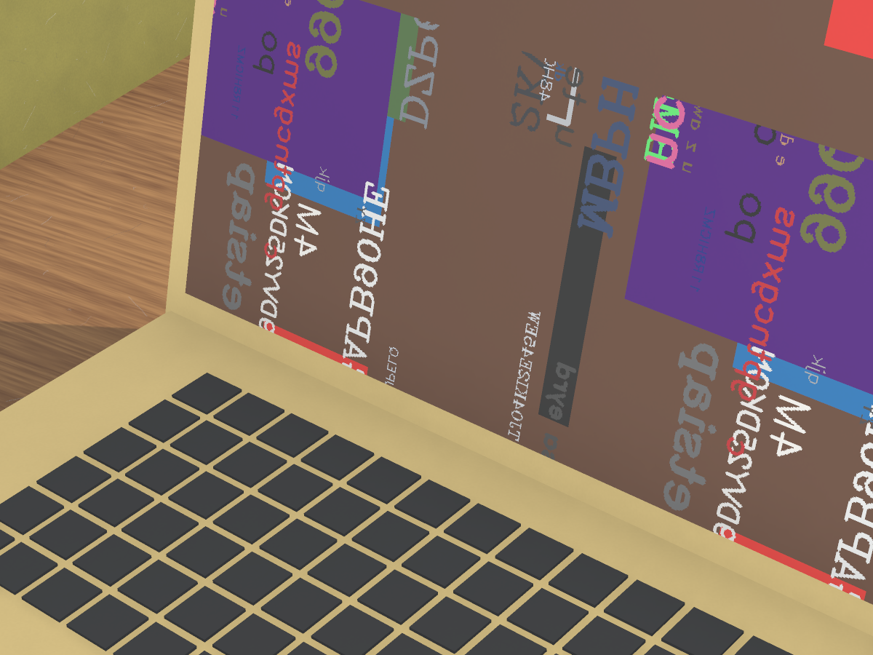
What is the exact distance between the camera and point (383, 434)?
60.8cm

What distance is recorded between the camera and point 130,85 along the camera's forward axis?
0.847 meters

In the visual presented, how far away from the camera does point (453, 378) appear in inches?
23.55

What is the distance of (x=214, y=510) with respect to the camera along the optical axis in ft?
1.894

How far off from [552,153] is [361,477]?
11.5 centimetres

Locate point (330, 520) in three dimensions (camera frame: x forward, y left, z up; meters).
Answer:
(0.572, 0.031, -0.057)

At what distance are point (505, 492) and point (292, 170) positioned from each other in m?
0.127

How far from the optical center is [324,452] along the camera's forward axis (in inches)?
23.62

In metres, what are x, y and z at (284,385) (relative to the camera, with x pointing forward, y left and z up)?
(0.633, 0.049, -0.019)

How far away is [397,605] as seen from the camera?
1.769ft

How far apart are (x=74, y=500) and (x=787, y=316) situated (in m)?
0.220

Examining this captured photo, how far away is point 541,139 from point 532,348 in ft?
0.206

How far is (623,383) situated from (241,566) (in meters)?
0.121

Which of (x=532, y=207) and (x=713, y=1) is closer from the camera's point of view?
(x=713, y=1)

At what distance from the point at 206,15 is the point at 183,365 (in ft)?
0.378

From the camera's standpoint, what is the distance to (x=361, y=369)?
622mm

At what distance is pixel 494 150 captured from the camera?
1.872 feet

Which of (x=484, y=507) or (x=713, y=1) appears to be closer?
(x=713, y=1)

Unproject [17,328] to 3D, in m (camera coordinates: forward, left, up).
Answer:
(0.689, 0.148, 0.000)

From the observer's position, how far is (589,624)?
530mm

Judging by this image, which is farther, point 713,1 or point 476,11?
point 476,11
